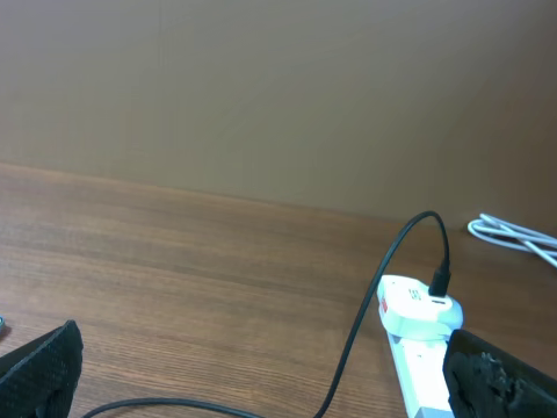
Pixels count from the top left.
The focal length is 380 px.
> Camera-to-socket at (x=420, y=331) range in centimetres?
33.2 centimeters.
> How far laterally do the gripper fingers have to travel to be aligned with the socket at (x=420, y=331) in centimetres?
Right: 13.7 centimeters.
